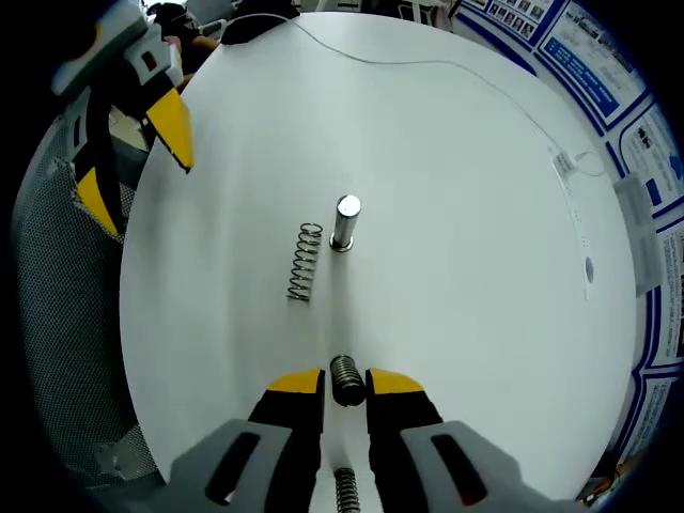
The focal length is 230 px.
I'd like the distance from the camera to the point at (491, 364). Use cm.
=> 15.1 cm
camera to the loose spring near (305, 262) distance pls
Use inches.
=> 6.1 in
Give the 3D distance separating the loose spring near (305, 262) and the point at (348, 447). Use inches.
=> 5.7 in
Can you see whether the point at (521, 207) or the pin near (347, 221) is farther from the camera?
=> the point at (521, 207)
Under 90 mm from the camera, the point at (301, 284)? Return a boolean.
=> false
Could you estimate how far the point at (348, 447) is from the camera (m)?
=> 0.129 m
